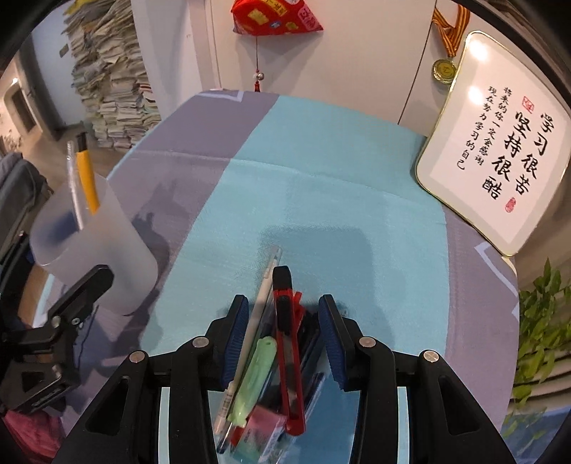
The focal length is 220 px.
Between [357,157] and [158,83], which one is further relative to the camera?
[158,83]

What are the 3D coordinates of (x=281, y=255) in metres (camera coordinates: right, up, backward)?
(-0.002, -0.010, -0.178)

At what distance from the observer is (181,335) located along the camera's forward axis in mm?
145

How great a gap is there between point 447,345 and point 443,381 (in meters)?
0.136

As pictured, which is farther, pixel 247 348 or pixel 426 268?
pixel 426 268

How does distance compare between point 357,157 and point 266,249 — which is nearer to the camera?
point 266,249

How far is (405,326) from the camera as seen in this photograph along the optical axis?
0.151 meters

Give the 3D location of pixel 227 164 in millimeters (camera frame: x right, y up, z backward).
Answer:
(-63, 88, -227)

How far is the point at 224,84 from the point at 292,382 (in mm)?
714

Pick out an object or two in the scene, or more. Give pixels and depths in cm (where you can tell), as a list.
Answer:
- green highlighter (255, 378): 11.9 cm
- pink eraser (264, 425): 10.2 cm
- plant (538, 321)
- white pen (249, 336)
- red utility knife (287, 343): 13.2 cm
- framed calligraphy board (495, 149)

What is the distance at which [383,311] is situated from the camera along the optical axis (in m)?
0.158

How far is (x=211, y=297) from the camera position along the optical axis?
16.1cm

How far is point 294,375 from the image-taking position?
122 millimetres

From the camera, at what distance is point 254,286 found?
166 millimetres

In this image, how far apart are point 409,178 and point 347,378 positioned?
0.244m

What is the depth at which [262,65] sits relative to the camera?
1.417ft

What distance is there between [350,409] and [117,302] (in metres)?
0.190

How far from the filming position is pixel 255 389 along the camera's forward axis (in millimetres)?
116
